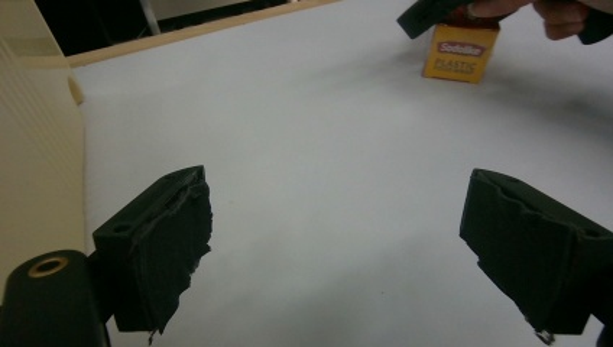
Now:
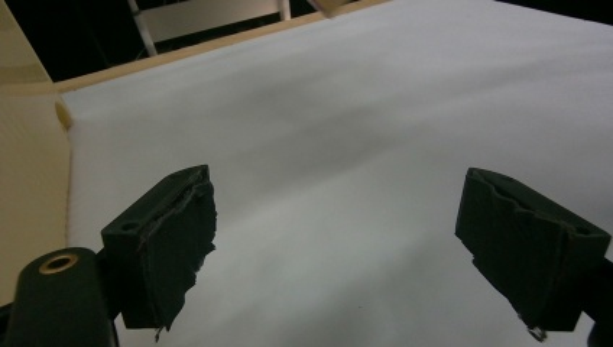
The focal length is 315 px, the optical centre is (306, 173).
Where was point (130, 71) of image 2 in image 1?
[141, 48]
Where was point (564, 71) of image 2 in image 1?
[586, 64]
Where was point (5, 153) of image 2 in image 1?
[26, 126]
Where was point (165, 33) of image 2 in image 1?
[169, 11]
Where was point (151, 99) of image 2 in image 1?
[163, 77]
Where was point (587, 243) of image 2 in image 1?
on the gripper
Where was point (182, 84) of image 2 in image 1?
[195, 63]
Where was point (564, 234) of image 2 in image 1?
on the gripper
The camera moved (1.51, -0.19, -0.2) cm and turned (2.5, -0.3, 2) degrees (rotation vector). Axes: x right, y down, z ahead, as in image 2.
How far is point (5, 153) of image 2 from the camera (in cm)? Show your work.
Same point in image 1: (26, 126)
Lens distortion: small
Without the rotation = (26, 126) rotated by (-2.5, 0.3, -2) degrees = (29, 150)
Disparity in x = 29 - 5 = 24 px
Pixels from centre = 29 - 306 = -277 px
Depth = (focal length * move right - pixels from centre * move ahead) / disparity = (315 * 1.51 - (-277) * (-0.2)) / 24 = (475.65 - 55.4) / 24 = 420.25 / 24 = 17.5 cm
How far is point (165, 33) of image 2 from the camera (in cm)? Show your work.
Same point in image 1: (169, 11)
Lens distortion: small
Without the rotation = (169, 11) rotated by (-2.5, 0.3, -2) degrees = (169, 33)
Disparity in x = 169 - 165 = 4 px, too small to triangulate
Depth ~ 143.2 cm
